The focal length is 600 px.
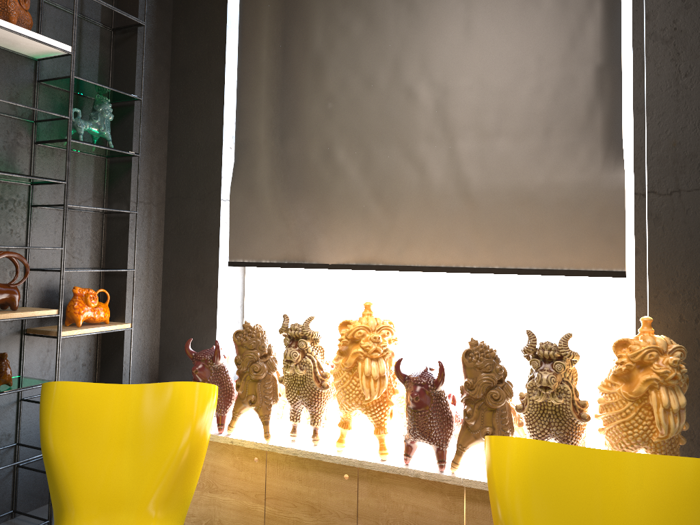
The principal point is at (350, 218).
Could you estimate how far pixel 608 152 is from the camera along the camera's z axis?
9.16 ft

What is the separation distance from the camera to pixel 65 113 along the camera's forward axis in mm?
3414

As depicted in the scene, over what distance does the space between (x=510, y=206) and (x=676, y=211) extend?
734 millimetres

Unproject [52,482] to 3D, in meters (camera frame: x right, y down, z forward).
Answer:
(-1.05, 0.93, 2.14)

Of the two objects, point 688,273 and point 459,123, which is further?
point 459,123

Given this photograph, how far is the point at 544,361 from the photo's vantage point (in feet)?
7.34

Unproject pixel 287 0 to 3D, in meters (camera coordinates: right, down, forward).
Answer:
(-0.37, -1.29, 3.57)

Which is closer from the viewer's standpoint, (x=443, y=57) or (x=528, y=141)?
(x=528, y=141)

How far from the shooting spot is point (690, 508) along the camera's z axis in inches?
57.3

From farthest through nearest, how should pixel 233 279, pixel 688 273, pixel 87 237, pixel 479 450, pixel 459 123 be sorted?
pixel 233 279, pixel 87 237, pixel 459 123, pixel 479 450, pixel 688 273

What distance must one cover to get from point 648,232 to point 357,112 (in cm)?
159

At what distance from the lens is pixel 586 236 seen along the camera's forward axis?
2.80m

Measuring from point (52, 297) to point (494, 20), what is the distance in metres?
2.78

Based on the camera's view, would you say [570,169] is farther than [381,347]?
Yes

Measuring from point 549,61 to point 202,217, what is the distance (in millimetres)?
2178

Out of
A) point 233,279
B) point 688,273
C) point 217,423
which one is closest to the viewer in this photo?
point 688,273

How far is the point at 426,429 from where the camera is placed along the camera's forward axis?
2.37m

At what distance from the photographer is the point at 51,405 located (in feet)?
7.17

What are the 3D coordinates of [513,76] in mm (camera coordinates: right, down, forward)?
(808, -706, 2996)

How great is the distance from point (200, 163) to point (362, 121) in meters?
1.12

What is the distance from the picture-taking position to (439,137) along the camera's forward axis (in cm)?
314

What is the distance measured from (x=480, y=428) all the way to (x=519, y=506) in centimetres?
75

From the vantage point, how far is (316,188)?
11.1ft
